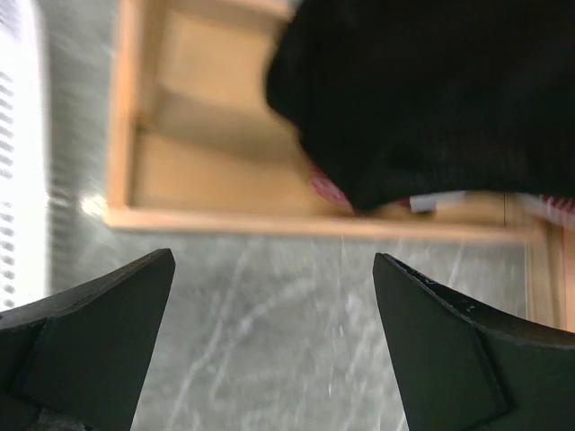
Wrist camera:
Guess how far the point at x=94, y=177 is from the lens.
Its depth is about 32.3 cm.
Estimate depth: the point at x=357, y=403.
Its depth is about 42.7 cm.
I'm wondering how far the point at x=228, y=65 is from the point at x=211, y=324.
27.4 cm
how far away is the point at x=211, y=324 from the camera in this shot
I'd estimate 36.1 cm.
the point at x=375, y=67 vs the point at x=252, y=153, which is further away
It would be the point at x=252, y=153.
